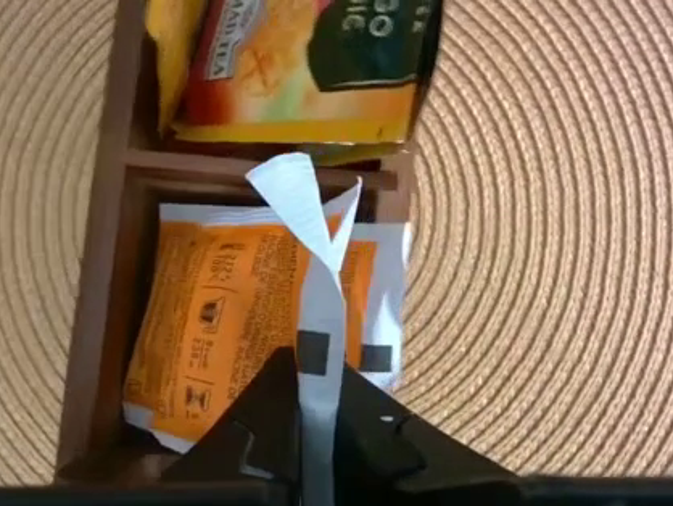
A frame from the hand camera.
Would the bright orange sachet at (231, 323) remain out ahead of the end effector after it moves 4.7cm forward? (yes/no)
no

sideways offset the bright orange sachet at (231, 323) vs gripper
18mm to the left

